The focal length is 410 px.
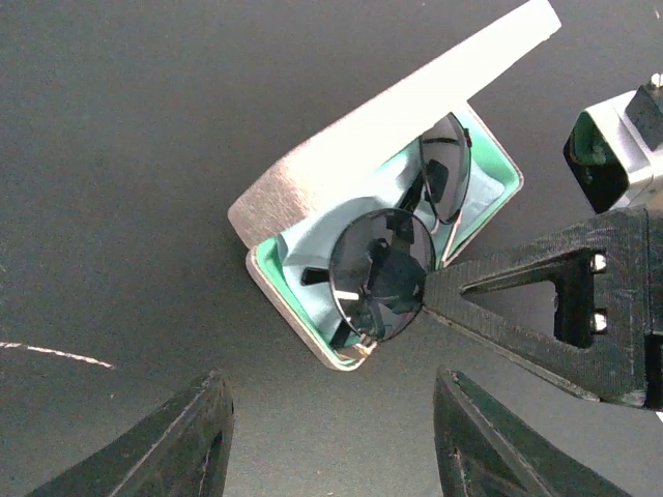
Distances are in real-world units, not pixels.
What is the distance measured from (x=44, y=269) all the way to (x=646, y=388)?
207 millimetres

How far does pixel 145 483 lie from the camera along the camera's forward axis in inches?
2.14

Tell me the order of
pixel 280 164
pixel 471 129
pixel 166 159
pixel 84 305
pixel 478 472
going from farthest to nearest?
pixel 471 129, pixel 166 159, pixel 84 305, pixel 280 164, pixel 478 472

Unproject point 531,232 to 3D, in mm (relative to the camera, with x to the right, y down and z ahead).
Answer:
(125, -12, 254)

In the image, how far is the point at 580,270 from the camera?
0.153 metres

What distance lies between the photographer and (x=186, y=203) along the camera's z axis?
174 mm

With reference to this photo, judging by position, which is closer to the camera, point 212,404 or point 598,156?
point 212,404

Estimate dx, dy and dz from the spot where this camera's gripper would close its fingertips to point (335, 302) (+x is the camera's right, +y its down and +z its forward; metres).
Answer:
(0.000, -0.013, 0.064)

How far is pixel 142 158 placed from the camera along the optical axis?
0.172m

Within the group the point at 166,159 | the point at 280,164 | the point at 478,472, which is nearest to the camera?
the point at 478,472

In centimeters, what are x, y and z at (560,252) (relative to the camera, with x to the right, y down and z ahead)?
(8.5, 0.0, 15.0)

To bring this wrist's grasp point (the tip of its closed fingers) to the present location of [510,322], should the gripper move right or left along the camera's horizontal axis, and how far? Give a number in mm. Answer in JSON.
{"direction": "right", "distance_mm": 66}

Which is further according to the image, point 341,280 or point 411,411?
point 411,411

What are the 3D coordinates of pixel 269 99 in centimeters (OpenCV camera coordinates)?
(-3.2, -7.6, 20.4)

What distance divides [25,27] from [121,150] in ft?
0.210

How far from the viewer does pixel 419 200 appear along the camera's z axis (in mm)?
196

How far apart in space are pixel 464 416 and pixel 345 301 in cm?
9.0

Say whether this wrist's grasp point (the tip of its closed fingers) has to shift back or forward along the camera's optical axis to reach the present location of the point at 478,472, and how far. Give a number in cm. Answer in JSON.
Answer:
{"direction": "back", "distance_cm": 2.5}

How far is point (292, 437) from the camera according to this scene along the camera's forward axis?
16.6 cm

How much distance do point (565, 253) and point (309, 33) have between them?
6.87 inches

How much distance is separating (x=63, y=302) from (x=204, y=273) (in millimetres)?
51

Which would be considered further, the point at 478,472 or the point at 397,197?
the point at 397,197

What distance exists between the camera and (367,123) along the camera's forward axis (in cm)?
11.5

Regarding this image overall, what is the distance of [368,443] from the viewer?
178mm

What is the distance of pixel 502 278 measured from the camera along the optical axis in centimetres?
16.6

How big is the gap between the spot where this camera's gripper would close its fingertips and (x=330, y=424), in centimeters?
8.8

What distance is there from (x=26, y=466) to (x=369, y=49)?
0.251 meters
